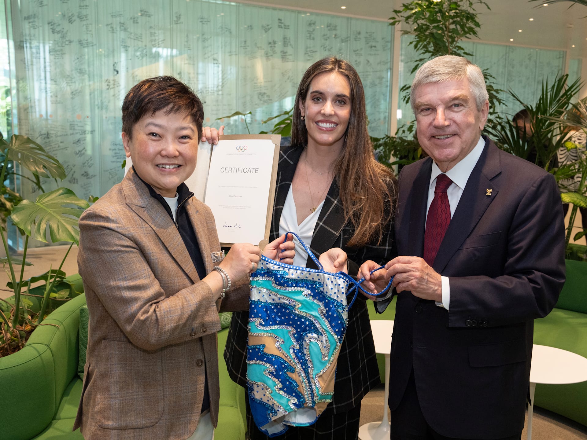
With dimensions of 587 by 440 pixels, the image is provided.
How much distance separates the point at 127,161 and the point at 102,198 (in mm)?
990

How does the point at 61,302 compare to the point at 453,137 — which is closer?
the point at 453,137

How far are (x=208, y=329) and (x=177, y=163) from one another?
457 mm

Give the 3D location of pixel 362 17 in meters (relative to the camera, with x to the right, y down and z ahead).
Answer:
(1.26, -3.71, 8.82)

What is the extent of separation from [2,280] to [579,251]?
6428 mm

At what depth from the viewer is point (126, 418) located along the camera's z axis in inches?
47.9

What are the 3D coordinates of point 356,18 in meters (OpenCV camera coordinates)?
(1.15, -3.69, 8.83)

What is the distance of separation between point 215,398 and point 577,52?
12477 mm

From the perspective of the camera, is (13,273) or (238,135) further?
(13,273)

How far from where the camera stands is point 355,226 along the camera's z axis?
1763mm

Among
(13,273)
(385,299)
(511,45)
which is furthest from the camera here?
(511,45)

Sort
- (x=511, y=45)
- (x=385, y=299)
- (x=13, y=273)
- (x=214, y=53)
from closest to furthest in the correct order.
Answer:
(x=385, y=299) → (x=13, y=273) → (x=214, y=53) → (x=511, y=45)

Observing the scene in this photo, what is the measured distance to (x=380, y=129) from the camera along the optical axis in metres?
9.44

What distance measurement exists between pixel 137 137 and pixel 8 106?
271 inches

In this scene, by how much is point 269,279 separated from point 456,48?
14.7 ft

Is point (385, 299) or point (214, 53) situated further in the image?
point (214, 53)

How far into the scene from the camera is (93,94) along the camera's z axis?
7.35 metres

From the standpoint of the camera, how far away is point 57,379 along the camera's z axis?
7.45 ft

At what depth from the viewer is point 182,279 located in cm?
129

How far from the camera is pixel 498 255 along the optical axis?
4.96 ft

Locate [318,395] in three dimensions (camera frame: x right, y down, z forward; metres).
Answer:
(0.08, 0.55, 1.50)

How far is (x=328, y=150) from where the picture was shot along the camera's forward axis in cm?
194

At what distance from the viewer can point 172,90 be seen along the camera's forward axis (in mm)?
1306
